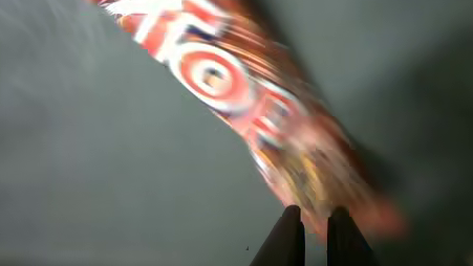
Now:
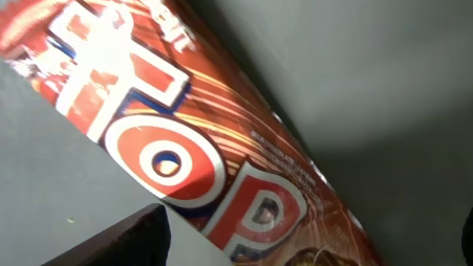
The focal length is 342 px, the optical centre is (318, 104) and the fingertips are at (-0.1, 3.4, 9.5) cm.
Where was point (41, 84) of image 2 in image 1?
[124, 20]
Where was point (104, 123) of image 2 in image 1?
[168, 47]
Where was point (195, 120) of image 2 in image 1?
[232, 48]
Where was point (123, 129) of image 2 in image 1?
[182, 52]
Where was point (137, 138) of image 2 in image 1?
[192, 59]
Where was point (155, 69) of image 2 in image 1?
[204, 11]
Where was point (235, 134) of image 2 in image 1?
[259, 59]
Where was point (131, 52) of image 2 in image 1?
out of view
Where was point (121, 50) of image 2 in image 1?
out of view
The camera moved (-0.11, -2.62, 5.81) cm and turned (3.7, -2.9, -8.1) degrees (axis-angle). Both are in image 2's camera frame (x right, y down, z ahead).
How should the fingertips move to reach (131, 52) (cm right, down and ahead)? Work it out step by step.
Match in image 1: out of view, so can't triangulate
Estimated depth ≈ 8.5 cm
Right of the camera = (x - centre x) · depth / focal length = (131 - 318) · 8.5 / 342 = -4.6 cm
Down from the camera = (y - centre y) · depth / focal length = (52 - 104) · 8.5 / 342 = -1.3 cm
Offset = (right, down, depth) - fingertips = (-4.6, -1.3, 8.5) - (-0.1, 3.4, 9.5) = (-4.5, -4.7, -1.0) cm
Would closing now pinch that exact spot? no
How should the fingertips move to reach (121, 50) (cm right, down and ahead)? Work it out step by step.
Match in image 1: out of view, so can't triangulate
Estimated depth ≈ 8.4 cm
Right of the camera = (x - centre x) · depth / focal length = (121 - 318) · 8.4 / 342 = -4.8 cm
Down from the camera = (y - centre y) · depth / focal length = (50 - 104) · 8.4 / 342 = -1.3 cm
Offset = (right, down, depth) - fingertips = (-4.8, -1.3, 8.4) - (-0.1, 3.4, 9.5) = (-4.7, -4.7, -1.1) cm
Would closing now pinch that exact spot? no
